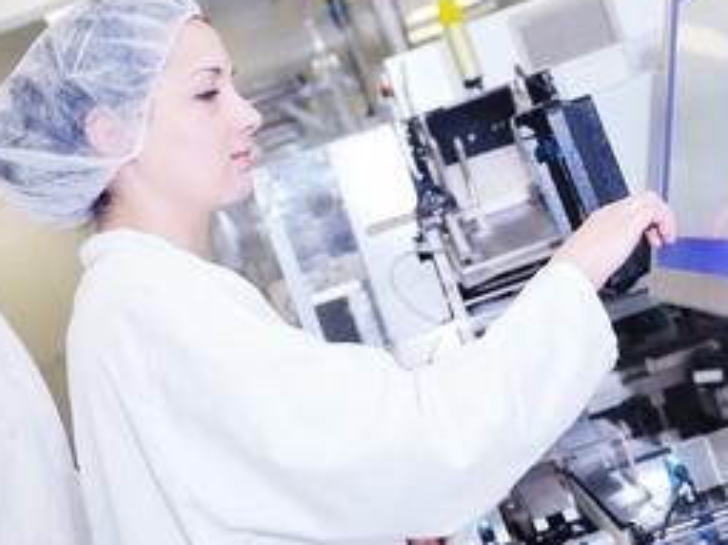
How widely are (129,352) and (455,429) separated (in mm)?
281

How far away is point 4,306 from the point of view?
4576mm

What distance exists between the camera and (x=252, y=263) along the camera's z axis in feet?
17.5

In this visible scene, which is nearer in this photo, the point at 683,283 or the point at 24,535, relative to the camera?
the point at 683,283

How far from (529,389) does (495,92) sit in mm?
1195

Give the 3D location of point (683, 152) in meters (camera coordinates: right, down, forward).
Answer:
(0.29, -0.11, 1.23)

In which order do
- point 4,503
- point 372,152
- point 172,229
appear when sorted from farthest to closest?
1. point 372,152
2. point 4,503
3. point 172,229

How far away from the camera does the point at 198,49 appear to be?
1.24m

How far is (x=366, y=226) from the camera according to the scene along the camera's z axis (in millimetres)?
3077

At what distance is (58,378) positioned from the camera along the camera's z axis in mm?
4540

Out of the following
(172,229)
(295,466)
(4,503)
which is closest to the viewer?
(295,466)

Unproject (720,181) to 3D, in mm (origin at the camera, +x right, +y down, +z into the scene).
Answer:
(285, -73, 1075)

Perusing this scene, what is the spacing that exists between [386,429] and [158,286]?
0.76 feet

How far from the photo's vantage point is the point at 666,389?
2.24m

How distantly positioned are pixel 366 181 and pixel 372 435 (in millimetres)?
2146

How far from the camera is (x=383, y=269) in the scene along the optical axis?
119 inches

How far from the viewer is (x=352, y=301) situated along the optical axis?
2.94 meters

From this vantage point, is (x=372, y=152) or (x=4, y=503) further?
(x=372, y=152)

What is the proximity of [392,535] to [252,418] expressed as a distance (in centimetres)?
15

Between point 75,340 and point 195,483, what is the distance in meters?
0.18

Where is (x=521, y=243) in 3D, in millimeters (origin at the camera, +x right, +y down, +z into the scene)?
(240, -43, 2047)

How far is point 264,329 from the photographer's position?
3.49ft

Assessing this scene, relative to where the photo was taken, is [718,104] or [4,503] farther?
[4,503]
